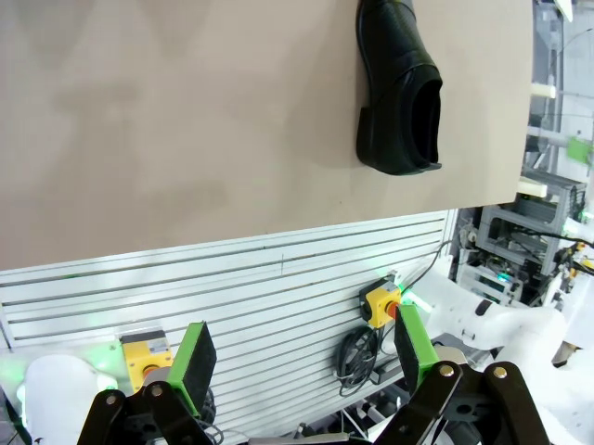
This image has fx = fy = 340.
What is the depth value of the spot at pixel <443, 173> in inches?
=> 20.9 inches
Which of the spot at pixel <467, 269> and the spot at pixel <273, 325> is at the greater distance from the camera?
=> the spot at pixel <467, 269>
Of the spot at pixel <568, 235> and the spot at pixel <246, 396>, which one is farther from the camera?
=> the spot at pixel <568, 235>
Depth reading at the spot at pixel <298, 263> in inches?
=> 23.8 inches
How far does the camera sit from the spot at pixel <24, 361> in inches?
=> 14.3 inches
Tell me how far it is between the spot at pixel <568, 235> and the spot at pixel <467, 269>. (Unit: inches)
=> 36.2 inches
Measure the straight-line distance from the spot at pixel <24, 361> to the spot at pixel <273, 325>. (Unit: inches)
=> 17.8 inches
